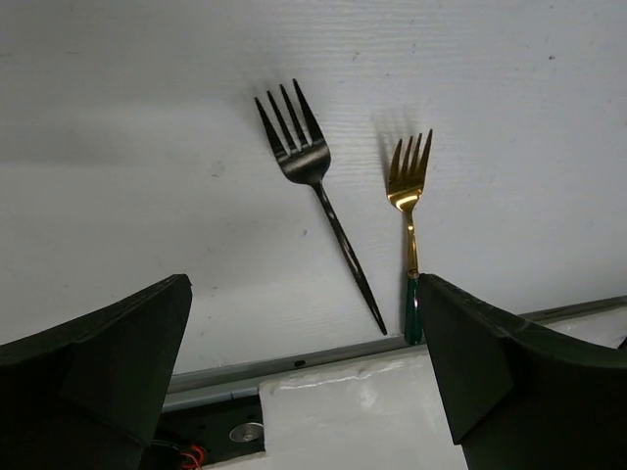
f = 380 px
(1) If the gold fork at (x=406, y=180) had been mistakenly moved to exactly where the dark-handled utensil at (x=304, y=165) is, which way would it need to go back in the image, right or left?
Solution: right
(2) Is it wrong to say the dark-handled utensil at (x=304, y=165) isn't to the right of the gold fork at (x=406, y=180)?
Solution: no
